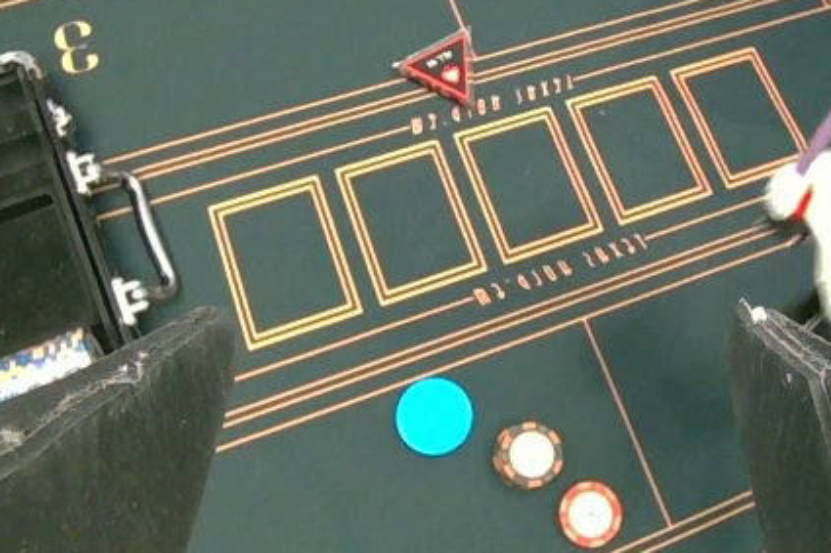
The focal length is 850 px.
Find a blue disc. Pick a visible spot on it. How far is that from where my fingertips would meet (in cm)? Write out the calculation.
Where the fingertips would meet: at (485, 326), depth ~ 14.9 cm
Blue disc: at (435, 405), depth ~ 56.2 cm
Forward = object depth - fingertip depth = 56.2 - 14.9 = 41.3 cm
Right of the fingertips ~ -5.3 cm
Down from the fingertips ~ 10.5 cm
Straight-line distance = sqrt(forward**2 + right**2 + down**2) = sqrt(41.3**2 + (-5.3)**2 + 10.5**2) = 42.9 cm
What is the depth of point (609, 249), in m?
0.623
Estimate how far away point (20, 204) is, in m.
0.555
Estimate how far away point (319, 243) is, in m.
0.596
